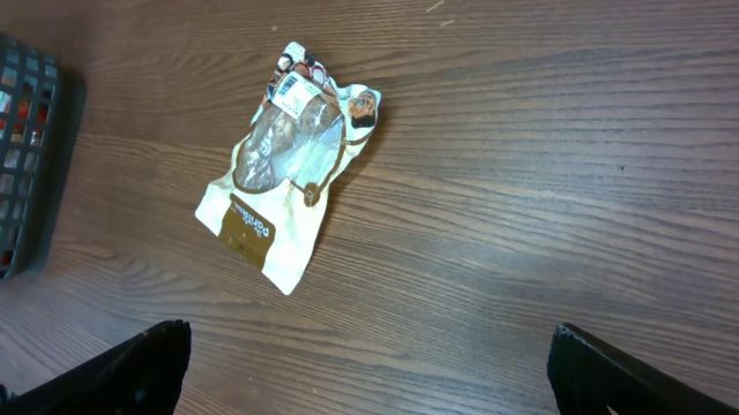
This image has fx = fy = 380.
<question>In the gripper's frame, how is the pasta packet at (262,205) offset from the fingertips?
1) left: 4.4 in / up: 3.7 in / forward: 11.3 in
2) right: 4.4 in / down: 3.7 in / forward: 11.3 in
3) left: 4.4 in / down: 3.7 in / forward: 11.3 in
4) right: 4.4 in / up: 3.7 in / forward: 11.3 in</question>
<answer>3</answer>
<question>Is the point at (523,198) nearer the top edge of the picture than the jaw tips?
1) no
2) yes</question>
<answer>2</answer>
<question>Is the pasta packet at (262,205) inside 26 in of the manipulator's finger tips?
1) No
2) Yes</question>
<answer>2</answer>
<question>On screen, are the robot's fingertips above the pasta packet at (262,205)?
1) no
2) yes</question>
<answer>1</answer>
